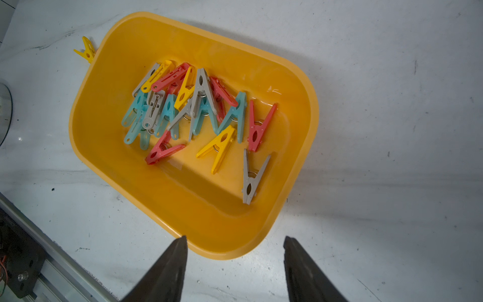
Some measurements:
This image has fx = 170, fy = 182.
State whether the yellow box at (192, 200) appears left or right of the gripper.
left
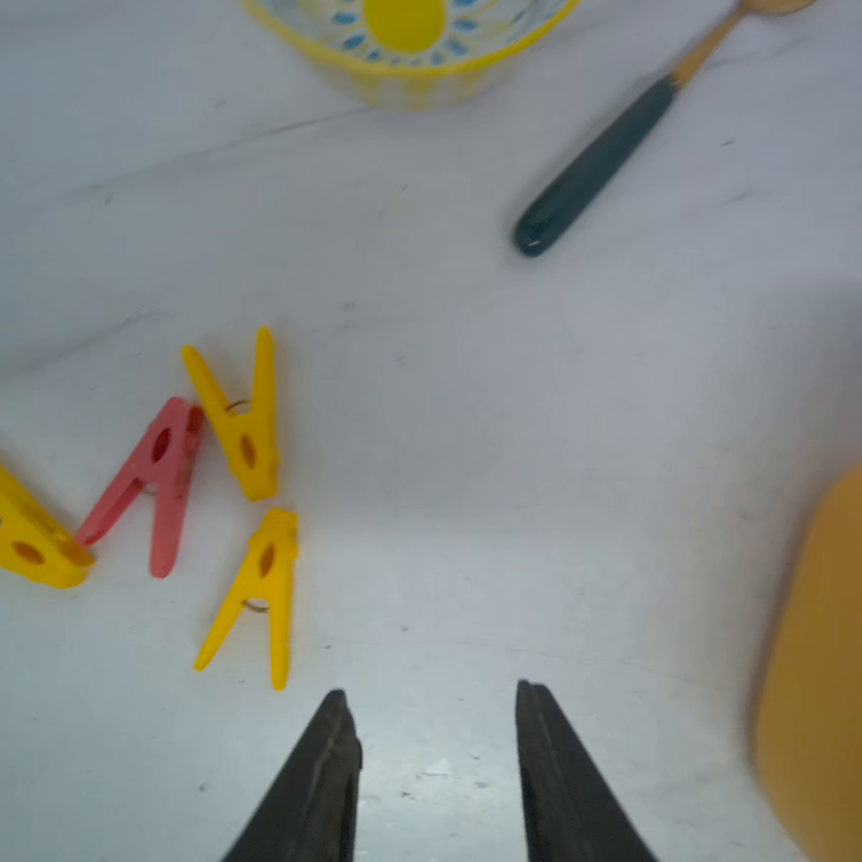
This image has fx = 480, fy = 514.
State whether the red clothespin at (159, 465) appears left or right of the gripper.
left
